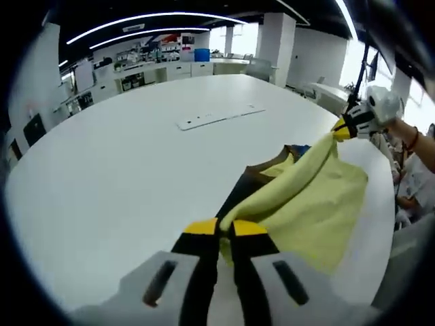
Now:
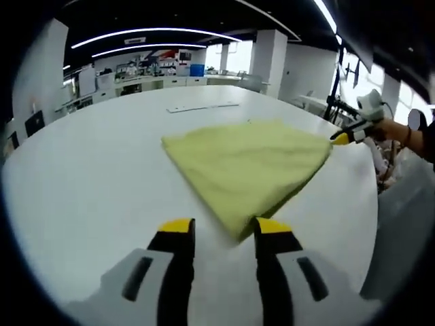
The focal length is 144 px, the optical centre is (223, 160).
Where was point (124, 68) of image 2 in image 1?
[125, 56]
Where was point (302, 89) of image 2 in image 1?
[311, 73]
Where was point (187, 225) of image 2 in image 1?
on the gripper
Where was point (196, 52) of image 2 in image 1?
[199, 35]
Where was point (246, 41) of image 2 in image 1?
[252, 24]
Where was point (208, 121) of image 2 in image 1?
[236, 149]
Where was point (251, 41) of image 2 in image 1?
[257, 24]
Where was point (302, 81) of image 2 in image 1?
[311, 66]
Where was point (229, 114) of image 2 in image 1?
[257, 130]
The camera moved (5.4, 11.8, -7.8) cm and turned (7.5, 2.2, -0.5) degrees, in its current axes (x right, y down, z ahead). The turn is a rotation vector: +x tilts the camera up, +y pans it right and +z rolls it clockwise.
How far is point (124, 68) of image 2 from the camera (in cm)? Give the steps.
Match in image 1: (125, 56)
Lens distortion: too large to triangulate
Depth ≈ 391.8 cm
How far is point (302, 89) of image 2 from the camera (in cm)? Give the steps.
Match in image 1: (311, 73)
Lens distortion: too large to triangulate
Depth ≈ 373.8 cm
